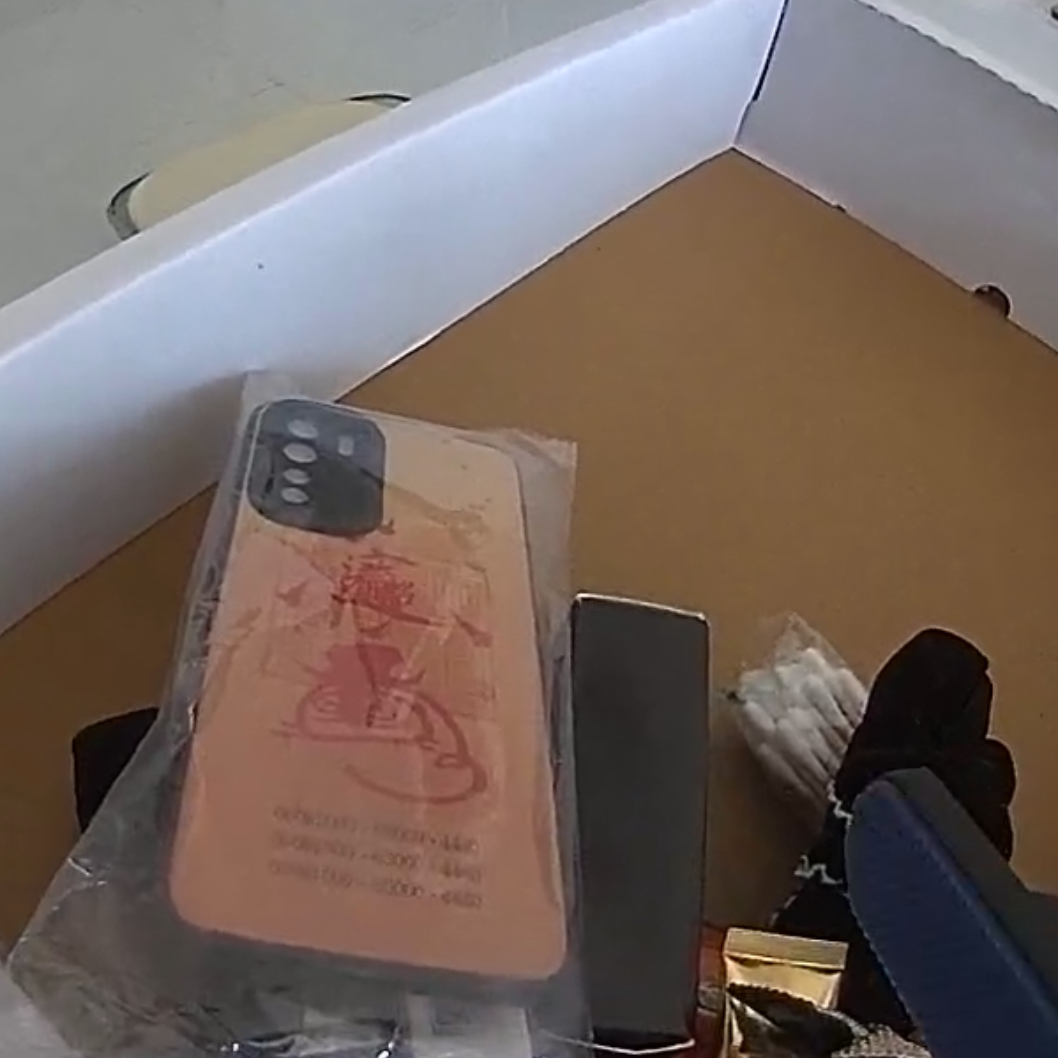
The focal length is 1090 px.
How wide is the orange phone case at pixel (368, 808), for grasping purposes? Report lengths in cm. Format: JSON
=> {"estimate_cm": 6.9}
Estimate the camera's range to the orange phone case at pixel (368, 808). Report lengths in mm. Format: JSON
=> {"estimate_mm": 189}
